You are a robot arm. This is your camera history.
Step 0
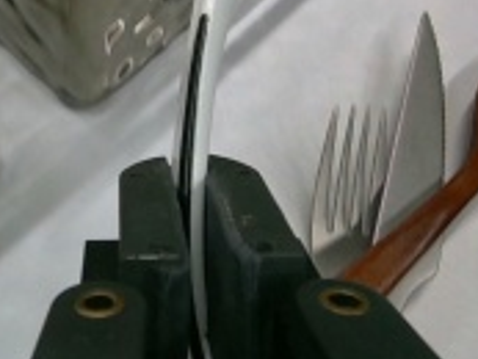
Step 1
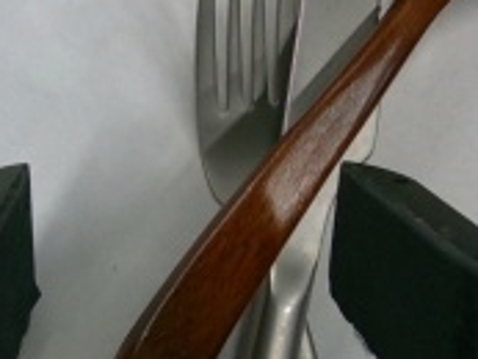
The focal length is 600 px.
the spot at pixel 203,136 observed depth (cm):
13.3
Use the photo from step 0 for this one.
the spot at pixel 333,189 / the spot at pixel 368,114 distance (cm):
3.4
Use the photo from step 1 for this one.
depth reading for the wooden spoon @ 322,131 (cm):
12.2
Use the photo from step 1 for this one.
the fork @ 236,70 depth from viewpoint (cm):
13.4
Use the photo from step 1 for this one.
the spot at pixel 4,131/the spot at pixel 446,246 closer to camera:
spot at pixel 446,246
